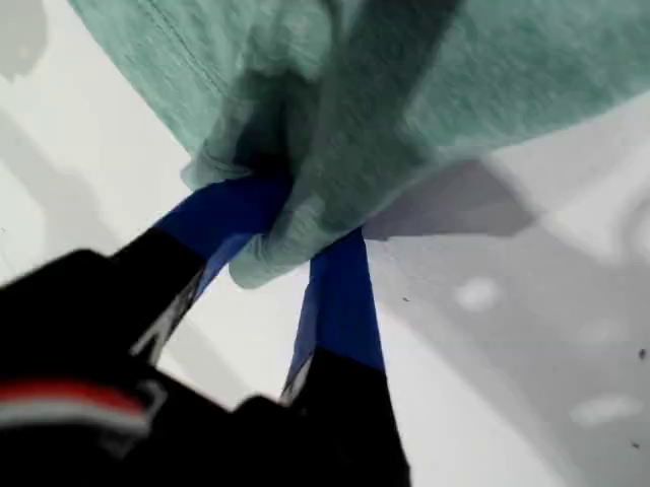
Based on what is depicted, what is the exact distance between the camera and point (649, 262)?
0.100m

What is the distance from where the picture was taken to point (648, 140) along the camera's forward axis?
0.283 ft
